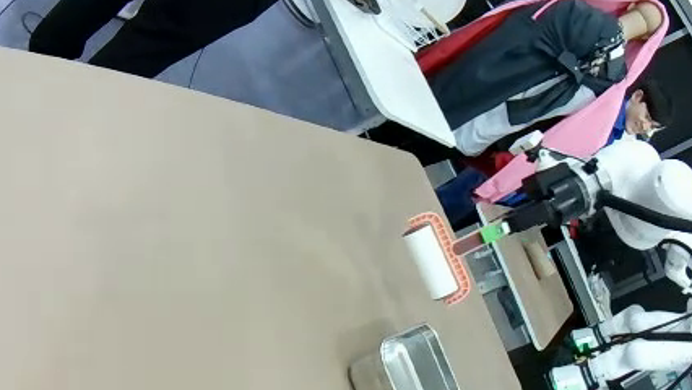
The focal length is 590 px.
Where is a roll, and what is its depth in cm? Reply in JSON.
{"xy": [423, 244], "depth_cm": 81.6}
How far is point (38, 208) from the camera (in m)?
0.404
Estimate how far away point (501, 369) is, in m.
1.159
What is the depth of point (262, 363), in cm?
55.9
